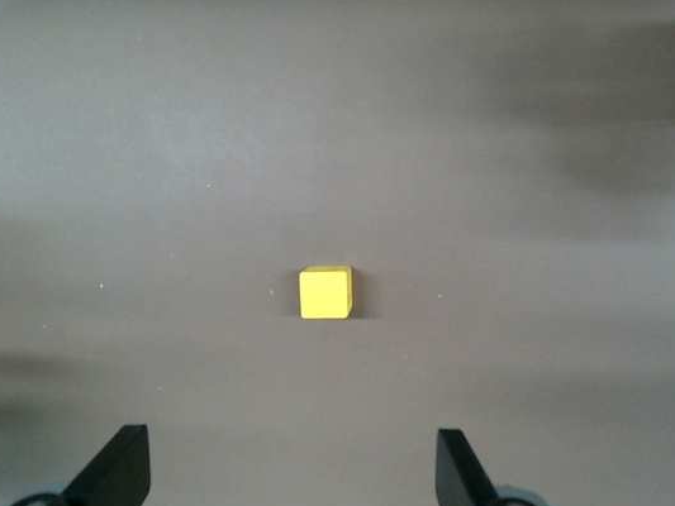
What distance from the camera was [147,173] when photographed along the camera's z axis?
0.582 meters

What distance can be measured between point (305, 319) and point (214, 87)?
285 millimetres

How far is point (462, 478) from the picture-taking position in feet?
0.386

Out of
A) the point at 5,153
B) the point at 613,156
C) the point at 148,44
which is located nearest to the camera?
the point at 613,156

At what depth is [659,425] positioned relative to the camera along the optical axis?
20.45 inches

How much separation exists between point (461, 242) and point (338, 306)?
0.494 feet

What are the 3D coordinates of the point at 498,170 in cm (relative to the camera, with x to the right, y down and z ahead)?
(16.8, -8.7, 51.7)

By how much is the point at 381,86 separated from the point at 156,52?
264 millimetres

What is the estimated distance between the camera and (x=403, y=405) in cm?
56.3

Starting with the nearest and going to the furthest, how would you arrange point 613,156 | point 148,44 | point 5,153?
point 613,156 < point 148,44 < point 5,153

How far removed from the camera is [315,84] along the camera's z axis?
53.8cm

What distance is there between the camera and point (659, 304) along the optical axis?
0.506 m

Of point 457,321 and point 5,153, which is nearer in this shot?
point 457,321

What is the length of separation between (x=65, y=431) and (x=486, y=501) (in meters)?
0.689

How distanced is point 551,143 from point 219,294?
40.2cm

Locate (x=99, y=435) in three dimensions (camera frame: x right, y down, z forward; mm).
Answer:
(-315, 242, 634)

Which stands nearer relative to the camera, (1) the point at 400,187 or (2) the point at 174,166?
(1) the point at 400,187

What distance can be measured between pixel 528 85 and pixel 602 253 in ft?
0.622

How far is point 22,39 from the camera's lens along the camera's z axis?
0.590 metres

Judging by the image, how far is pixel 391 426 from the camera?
1.863 feet

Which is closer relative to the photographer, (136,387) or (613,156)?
(613,156)

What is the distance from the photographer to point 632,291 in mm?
509

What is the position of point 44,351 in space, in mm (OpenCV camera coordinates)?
(-386, 129, 633)
